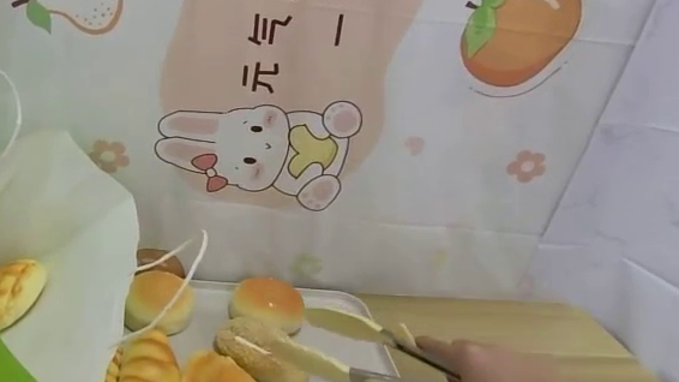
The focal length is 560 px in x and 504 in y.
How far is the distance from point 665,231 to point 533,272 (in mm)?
161

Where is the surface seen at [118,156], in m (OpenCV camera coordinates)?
(-0.259, -0.042, 0.630)

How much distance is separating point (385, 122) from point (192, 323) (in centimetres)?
36.0

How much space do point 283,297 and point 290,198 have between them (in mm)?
135

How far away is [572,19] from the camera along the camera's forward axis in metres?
0.702

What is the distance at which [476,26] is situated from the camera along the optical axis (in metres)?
0.681

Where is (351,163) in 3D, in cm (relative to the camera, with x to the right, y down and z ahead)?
(1.4, -3.8, 72.3)

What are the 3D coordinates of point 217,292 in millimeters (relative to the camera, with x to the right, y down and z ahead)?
(-157, 147, 734)

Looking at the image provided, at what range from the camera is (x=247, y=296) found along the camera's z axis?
71.8cm

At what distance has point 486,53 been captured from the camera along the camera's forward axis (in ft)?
2.295

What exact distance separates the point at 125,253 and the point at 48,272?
116 millimetres

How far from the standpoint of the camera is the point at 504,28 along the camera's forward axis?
689 mm

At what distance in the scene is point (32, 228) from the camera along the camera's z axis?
58.5cm

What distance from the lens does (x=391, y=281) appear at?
32.53 inches

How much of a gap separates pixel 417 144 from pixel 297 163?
0.486 feet

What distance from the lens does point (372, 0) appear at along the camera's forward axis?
622 mm

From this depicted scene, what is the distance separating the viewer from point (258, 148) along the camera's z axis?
68.7cm

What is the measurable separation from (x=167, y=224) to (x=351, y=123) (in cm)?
27.3
